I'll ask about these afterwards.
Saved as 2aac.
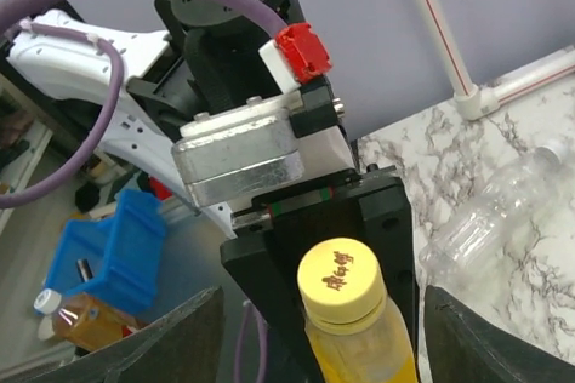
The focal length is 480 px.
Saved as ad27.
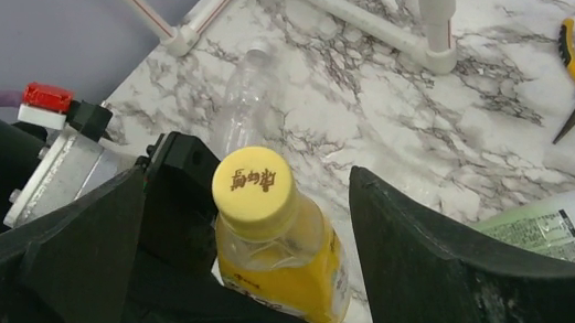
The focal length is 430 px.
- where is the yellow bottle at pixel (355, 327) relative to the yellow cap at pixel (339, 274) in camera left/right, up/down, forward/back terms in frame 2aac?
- right by 0.6 cm, down by 2.0 cm, forward by 0.6 cm
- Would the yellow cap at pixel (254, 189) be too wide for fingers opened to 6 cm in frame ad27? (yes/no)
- no
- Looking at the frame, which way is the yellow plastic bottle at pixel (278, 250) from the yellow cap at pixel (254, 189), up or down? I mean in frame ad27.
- down
